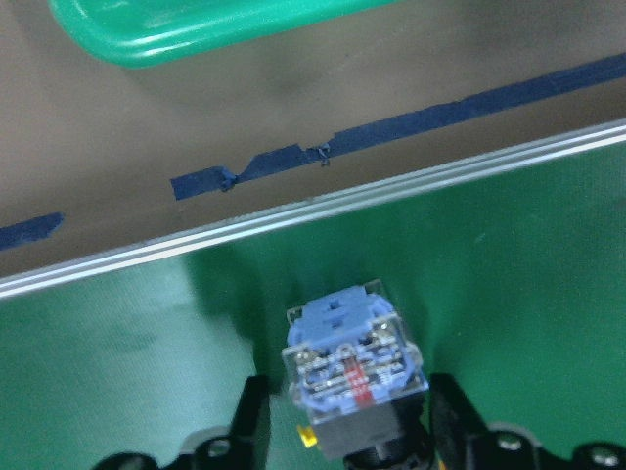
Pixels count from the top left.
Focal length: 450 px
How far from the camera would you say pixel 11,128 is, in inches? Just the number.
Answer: 8
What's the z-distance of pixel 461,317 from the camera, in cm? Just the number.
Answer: 15
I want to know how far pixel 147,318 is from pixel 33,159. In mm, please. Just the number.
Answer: 103
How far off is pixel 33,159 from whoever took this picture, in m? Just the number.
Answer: 0.20
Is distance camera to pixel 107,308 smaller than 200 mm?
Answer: yes
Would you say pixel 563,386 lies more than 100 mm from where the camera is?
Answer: yes
